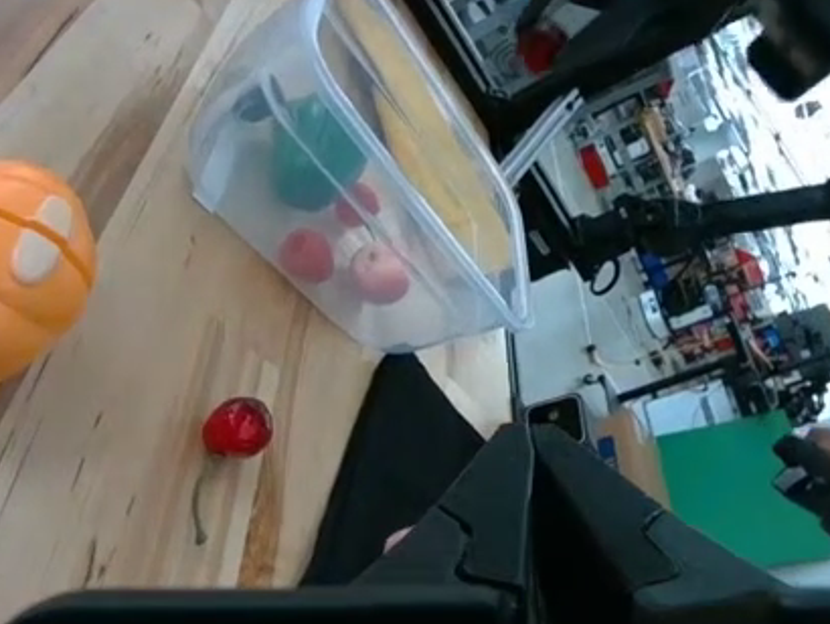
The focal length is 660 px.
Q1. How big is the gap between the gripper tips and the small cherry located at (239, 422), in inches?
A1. 5.8

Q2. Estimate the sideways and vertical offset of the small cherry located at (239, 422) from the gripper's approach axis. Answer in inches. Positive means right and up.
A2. -3.7, -1.8

